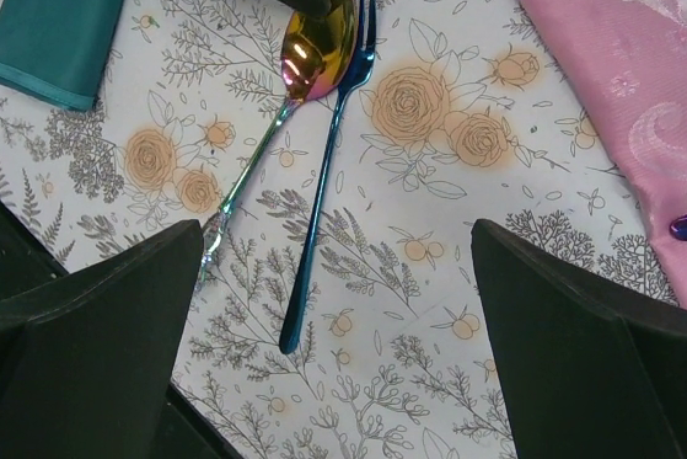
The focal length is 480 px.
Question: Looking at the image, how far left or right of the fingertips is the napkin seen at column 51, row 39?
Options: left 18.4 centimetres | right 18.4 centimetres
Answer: left 18.4 centimetres

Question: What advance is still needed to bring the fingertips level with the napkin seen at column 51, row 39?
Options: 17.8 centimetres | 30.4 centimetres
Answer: 17.8 centimetres

